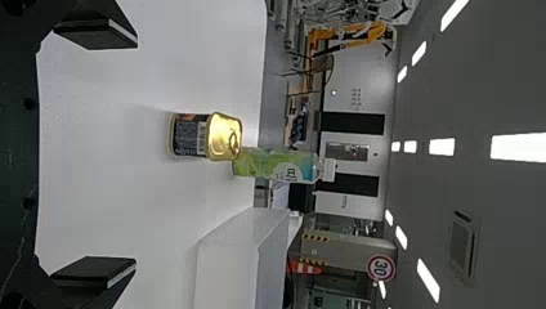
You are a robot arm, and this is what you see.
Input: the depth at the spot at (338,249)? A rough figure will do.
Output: It's 781 centimetres away.
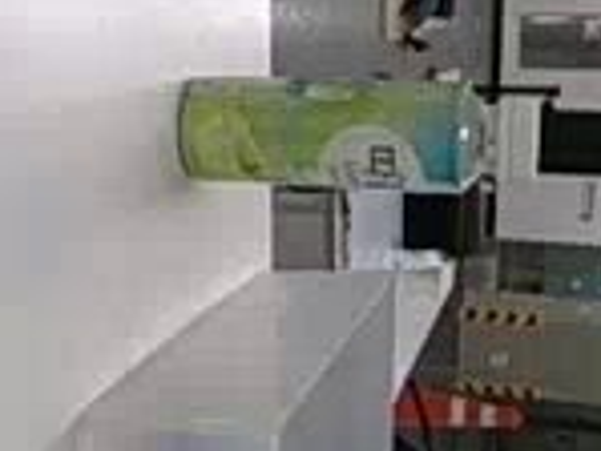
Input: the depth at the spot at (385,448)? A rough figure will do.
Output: It's 63 centimetres away.
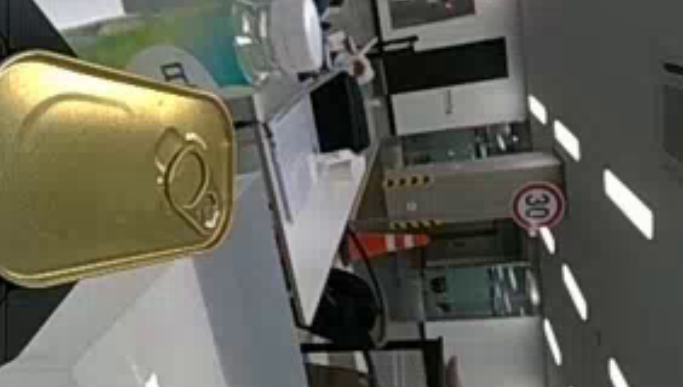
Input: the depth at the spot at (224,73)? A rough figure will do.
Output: It's 26 centimetres away.
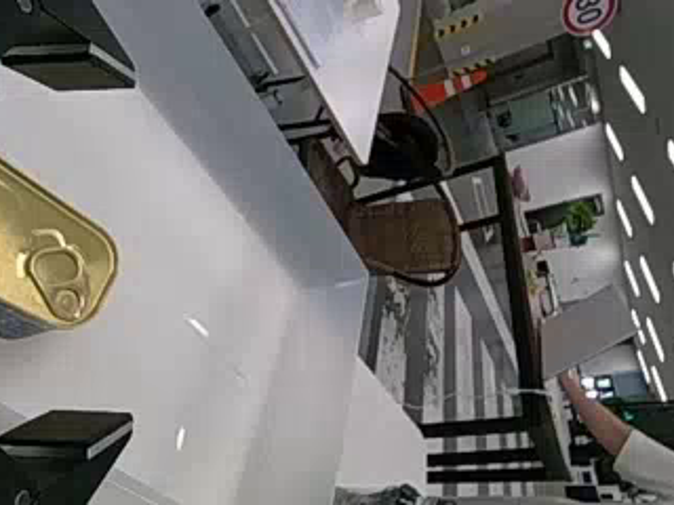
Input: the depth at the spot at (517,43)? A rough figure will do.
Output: It's 701 centimetres away.
